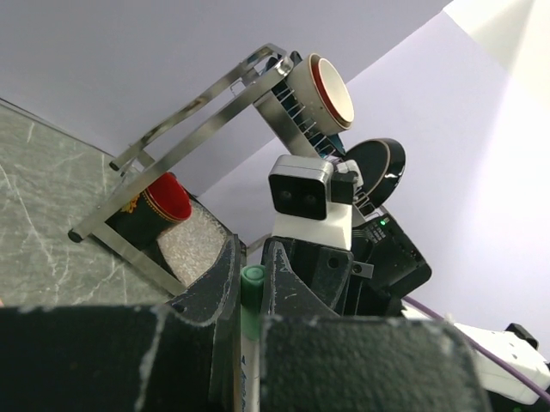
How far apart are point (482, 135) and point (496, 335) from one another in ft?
1.93

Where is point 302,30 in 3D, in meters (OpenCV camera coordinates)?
(0.067, -0.408, 0.767)

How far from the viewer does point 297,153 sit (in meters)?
0.50

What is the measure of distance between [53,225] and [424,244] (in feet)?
2.46

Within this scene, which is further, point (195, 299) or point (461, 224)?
point (461, 224)

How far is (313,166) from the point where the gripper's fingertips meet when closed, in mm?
98

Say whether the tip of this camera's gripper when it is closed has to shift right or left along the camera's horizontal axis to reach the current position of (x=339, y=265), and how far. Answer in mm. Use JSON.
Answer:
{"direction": "right", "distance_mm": 47}

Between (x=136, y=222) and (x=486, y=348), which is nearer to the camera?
(x=486, y=348)

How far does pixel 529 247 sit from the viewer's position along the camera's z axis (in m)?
0.72

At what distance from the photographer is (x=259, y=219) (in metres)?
0.97

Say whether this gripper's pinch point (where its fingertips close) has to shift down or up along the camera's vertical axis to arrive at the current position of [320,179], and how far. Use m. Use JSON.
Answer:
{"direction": "up", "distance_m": 0.036}

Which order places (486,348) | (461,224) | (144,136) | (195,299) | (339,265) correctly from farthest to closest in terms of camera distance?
(461,224) > (144,136) > (486,348) > (339,265) > (195,299)

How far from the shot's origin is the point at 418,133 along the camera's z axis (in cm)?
86.8

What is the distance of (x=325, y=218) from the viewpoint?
0.794 ft

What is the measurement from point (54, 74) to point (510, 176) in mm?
967

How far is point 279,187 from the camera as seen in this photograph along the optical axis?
237 mm

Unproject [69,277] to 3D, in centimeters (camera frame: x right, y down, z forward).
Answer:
(-27.9, 9.5, 45.4)

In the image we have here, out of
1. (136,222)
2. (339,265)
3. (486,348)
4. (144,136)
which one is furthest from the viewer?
(144,136)

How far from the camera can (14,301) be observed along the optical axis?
37.3 centimetres

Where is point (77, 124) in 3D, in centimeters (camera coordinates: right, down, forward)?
(-40.6, -17.5, 69.0)

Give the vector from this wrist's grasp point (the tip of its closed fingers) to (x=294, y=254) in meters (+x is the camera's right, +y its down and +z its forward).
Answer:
(0.020, 0.014, 0.081)

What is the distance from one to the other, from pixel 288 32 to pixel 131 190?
0.52m

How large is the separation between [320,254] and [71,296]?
0.38 m

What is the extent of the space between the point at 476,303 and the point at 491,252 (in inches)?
4.64

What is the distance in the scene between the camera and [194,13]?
0.62 meters

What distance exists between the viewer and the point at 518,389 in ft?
1.19

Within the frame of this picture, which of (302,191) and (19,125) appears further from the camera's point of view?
(19,125)
